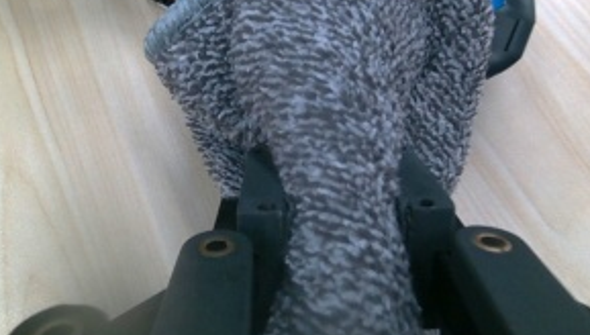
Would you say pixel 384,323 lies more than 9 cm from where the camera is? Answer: nope
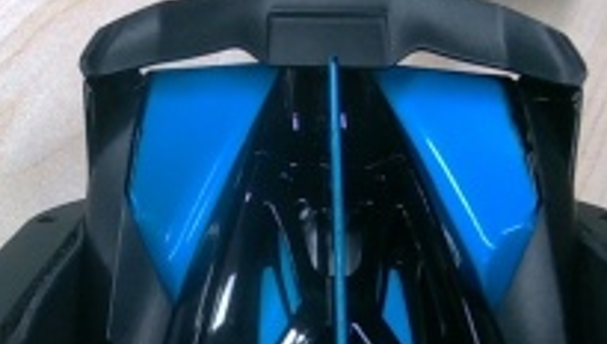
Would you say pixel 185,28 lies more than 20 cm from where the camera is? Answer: nope
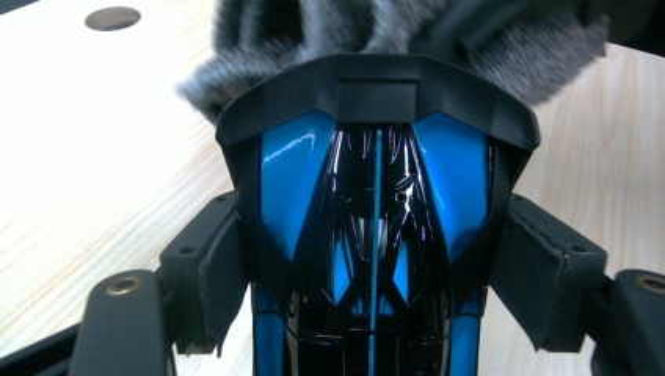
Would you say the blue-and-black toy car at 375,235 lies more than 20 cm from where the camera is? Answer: nope
